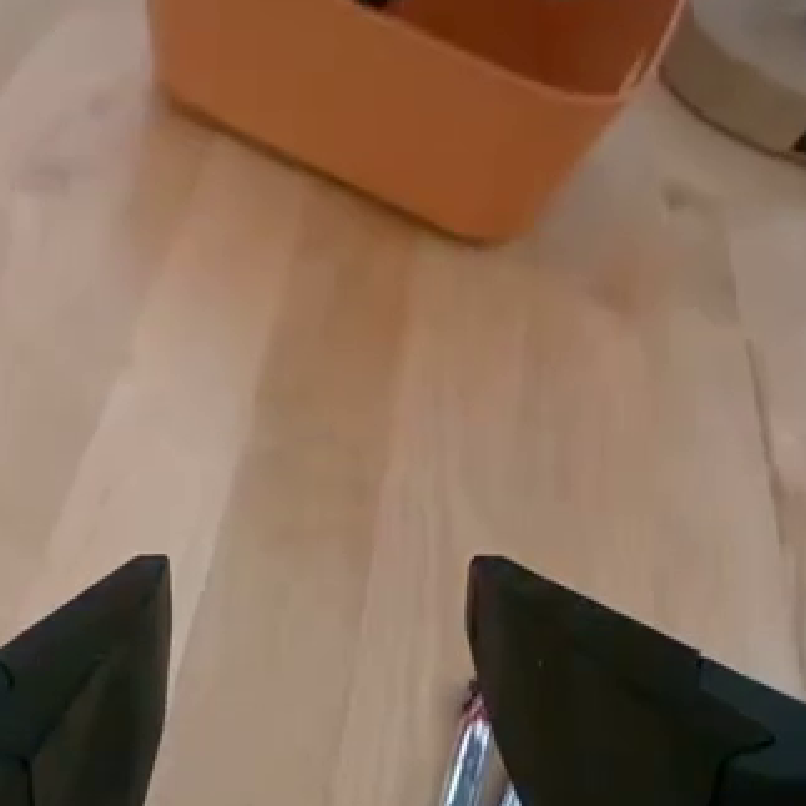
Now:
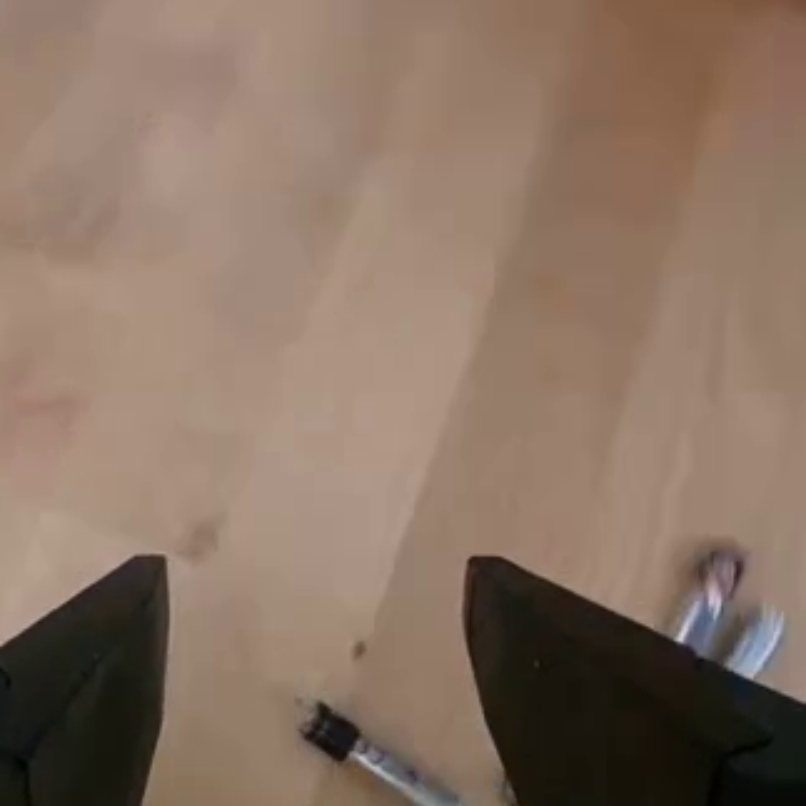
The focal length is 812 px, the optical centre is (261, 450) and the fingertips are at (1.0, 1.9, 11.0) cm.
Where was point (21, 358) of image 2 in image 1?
out of view
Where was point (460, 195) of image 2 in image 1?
[200, 400]
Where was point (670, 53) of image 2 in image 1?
[366, 286]
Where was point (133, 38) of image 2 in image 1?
out of view
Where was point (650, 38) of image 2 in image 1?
[348, 276]
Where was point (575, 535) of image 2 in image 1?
[340, 692]
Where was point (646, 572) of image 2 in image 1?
[415, 722]
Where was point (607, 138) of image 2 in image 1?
[323, 349]
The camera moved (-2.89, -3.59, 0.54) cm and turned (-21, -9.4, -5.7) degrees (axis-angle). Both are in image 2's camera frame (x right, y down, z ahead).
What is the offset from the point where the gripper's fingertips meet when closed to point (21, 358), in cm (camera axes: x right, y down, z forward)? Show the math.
Same point in image 1: out of view, so can't triangulate
Depth ≈ 21.7 cm
Right of the camera = (x − centre x) × depth ÷ focal length = (21 − 261) × 21.7 ÷ 812 = -6.4 cm
Down from the camera = (y − centre y) × depth ÷ focal length = (358 − 450) × 21.7 ÷ 812 = -2.5 cm
Offset = (right, down, depth) − fingertips = (-6.4, -2.5, 21.7) − (1.0, 1.9, 11.0) = (-7.4, -4.4, 10.7) cm
Is that point where the fingertips would close? no
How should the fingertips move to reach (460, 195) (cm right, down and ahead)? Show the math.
Same point in image 1: (200, 400)
Lens distortion: small
With the camera's turn undone = (200, 400) rotated by (21, 9.4, 5.7) degrees = (357, 79)
Parallax in y = 79 − 195 = -116 px
Pixels from centre = 79 − 450 = -371 px
Depth = (focal length × move down − pixels from centre × move ahead) ÷ parallax = (812 × (-3.59) − (-371) × 0.54) ÷ (-116) = (-2915.08 − (-200.34)) ÷ (-116) = -2714.74 ÷ (-116) = 23.4 cm
Right of the camera = (x − centre x) × depth ÷ focal length = (460 − 261) × 23.4 ÷ 812 = 5.7 cm
Down from the camera = (y − centre y) × depth ÷ focal length = (195 − 450) × 23.4 ÷ 812 = -7.3 cm
Offset = (right, down, depth) − fingertips = (5.7, -7.3, 23.4) − (1.0, 1.9, 11.0) = (4.7, -9.2, 12.4) cm
Is that point where the fingertips would close? no
